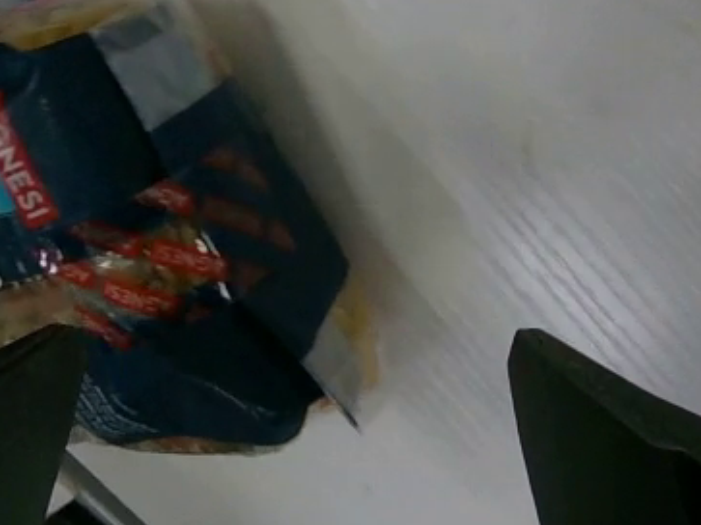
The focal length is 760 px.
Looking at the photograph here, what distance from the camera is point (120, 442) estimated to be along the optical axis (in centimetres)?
20.2

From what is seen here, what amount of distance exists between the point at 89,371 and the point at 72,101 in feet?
0.215

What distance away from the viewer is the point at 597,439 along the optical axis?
4.13 inches

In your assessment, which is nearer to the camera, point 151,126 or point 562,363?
point 562,363

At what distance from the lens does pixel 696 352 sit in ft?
0.649

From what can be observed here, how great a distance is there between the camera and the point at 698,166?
173mm

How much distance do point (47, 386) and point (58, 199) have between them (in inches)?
1.77

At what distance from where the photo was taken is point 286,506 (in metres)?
0.293

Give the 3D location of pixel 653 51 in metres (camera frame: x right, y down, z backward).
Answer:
(0.065, -0.046, -0.164)

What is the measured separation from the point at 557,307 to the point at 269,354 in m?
0.081

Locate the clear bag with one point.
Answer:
(55,232)

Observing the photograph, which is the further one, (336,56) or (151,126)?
(336,56)

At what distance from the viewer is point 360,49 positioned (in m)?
0.186

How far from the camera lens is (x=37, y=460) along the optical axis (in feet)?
0.415

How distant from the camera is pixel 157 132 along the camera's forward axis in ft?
0.524

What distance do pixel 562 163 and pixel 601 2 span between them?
1.51 inches

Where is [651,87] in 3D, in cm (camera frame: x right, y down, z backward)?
(6.6, -3.9, -16.8)

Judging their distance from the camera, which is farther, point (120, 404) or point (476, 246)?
point (476, 246)
